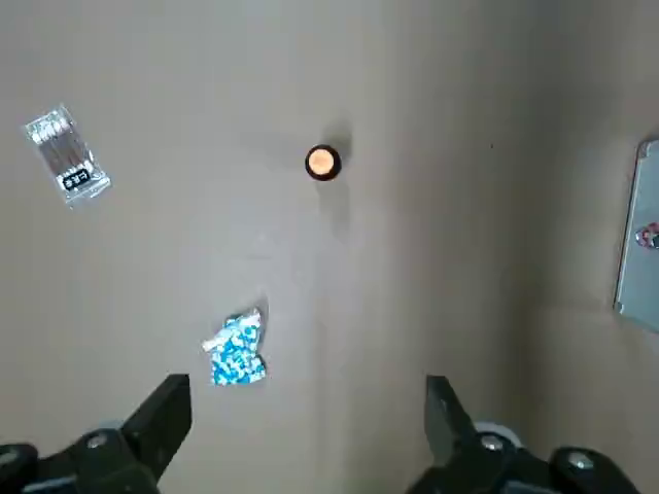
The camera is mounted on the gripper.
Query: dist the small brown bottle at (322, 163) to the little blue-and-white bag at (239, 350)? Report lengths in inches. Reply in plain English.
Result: distance from the small brown bottle at (322, 163) to the little blue-and-white bag at (239, 350) is roughly 12.5 in
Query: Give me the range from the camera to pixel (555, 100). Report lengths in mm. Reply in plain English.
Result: From where the picture was taken, pixel (555, 100) is about 544 mm away.
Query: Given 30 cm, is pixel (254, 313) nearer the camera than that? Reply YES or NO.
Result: NO.
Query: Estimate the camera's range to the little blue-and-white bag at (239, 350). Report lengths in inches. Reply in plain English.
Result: The little blue-and-white bag at (239, 350) is at a depth of 23.8 in.
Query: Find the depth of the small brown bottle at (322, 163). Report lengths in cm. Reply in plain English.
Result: Along the camera's viewing axis, the small brown bottle at (322, 163) is 46.4 cm out.
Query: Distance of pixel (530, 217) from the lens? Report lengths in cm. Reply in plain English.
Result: Pixel (530, 217) has a depth from the camera of 57.3 cm.
